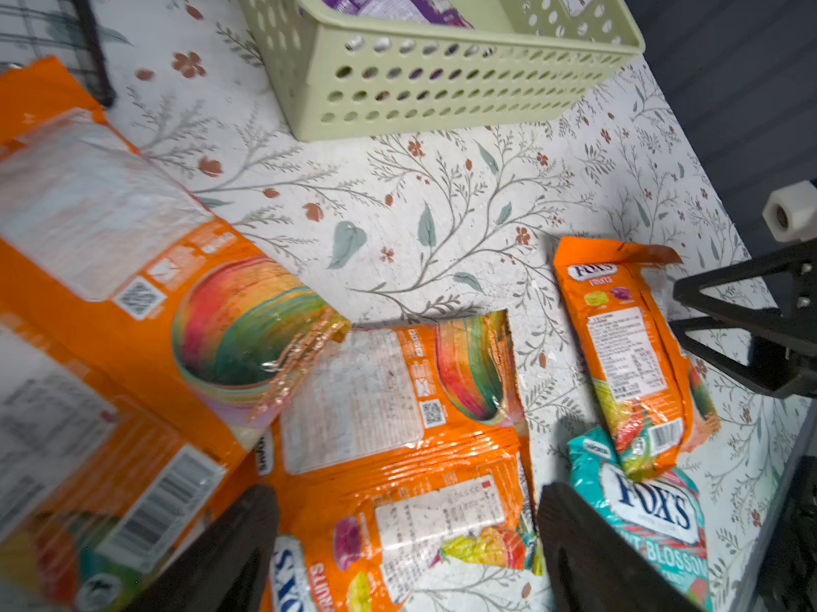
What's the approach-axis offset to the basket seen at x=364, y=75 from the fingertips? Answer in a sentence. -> Counting only the direction the gripper points, the basket seen at x=364, y=75 is ahead of the jaw tips by 5.8 inches.
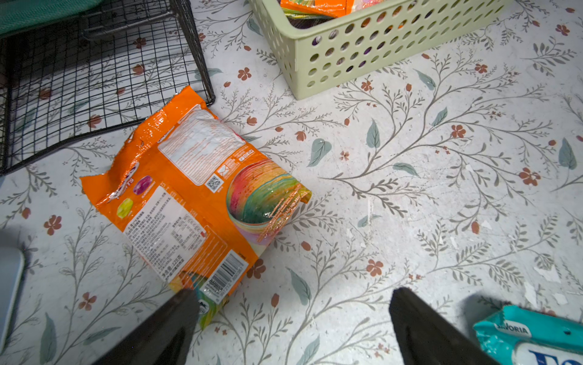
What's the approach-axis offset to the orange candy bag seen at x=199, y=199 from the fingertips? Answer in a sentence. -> Counting only the direction the gripper points, the orange candy bag seen at x=199, y=199 is ahead of the jaw tips by 3.2 inches.
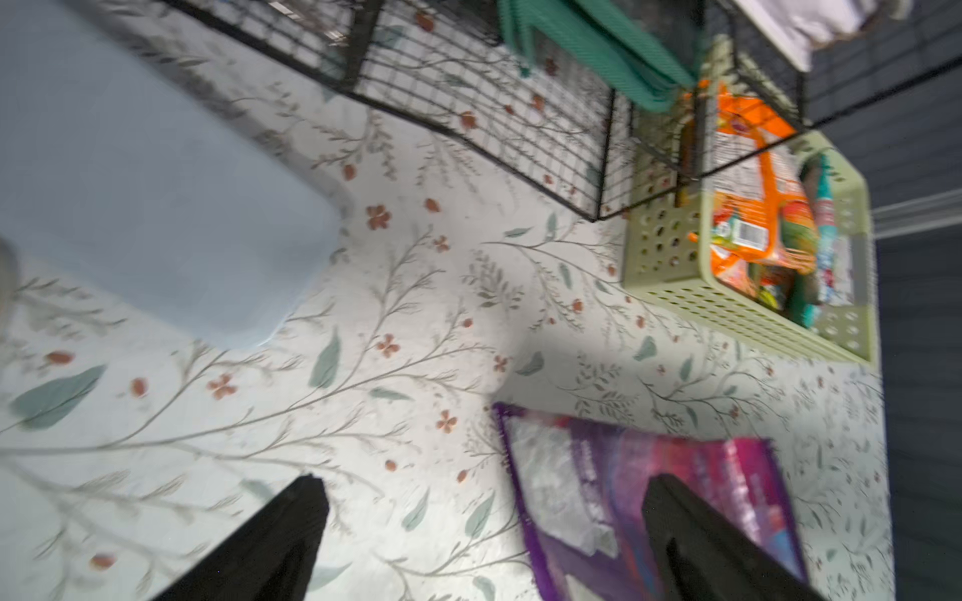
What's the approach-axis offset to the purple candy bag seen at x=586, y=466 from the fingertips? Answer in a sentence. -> Counting only the direction the gripper points, the purple candy bag seen at x=586, y=466 is ahead of the jaw tips by 2.3 inches.
